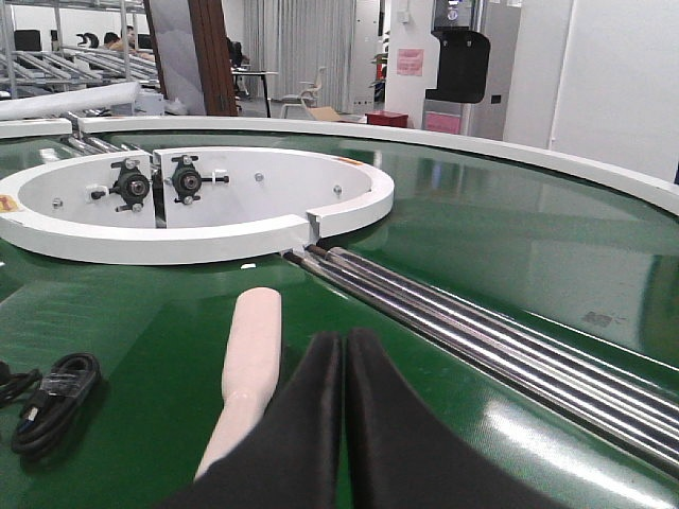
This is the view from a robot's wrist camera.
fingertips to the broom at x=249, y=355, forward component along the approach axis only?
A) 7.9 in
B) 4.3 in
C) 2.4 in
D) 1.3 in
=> A)
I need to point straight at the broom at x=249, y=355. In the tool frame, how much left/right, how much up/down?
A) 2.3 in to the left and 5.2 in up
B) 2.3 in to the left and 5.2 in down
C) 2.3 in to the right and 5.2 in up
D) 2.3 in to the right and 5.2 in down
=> B)
